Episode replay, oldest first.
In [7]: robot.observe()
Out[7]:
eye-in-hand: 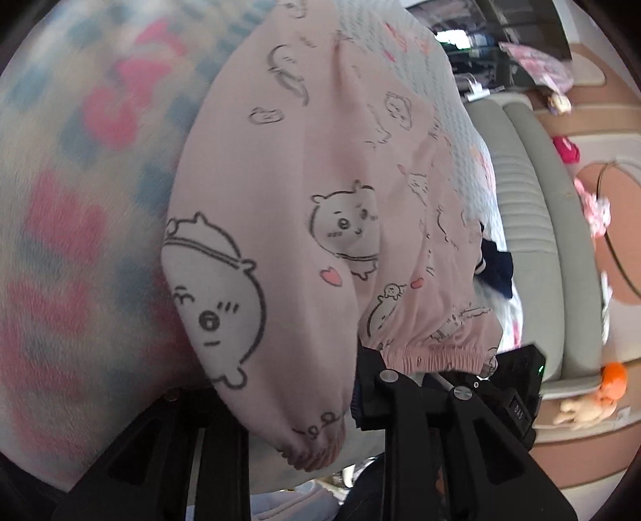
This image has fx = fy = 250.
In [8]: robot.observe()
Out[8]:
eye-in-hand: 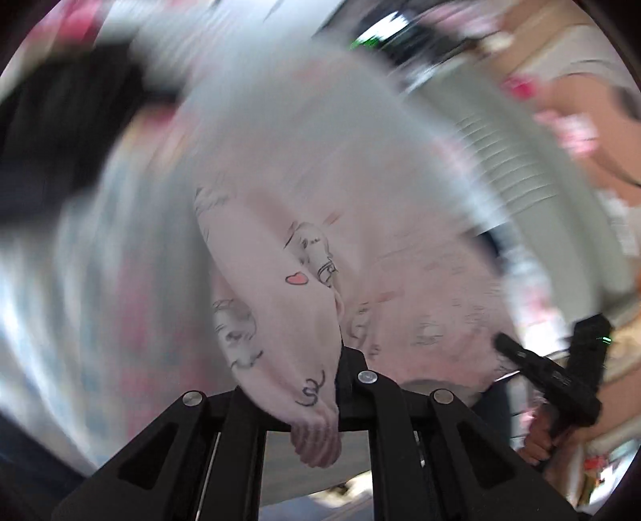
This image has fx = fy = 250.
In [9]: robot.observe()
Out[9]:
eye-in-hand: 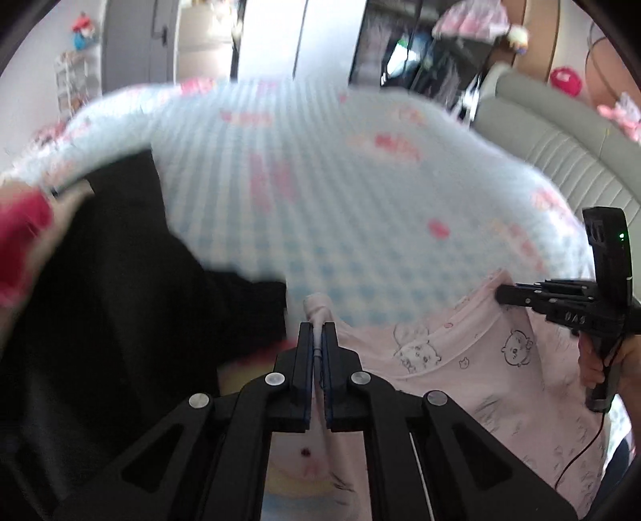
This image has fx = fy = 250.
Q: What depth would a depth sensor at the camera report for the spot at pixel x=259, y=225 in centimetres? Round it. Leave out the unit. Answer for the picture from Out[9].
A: 26
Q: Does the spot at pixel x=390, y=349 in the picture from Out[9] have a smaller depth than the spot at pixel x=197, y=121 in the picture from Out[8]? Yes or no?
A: Yes
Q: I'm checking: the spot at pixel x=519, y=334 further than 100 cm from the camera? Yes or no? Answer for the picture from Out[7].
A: No
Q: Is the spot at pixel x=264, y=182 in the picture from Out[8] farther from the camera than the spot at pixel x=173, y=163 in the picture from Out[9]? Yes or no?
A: No
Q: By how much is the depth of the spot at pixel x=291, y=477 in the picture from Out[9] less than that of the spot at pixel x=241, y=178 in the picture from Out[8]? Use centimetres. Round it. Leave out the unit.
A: 14
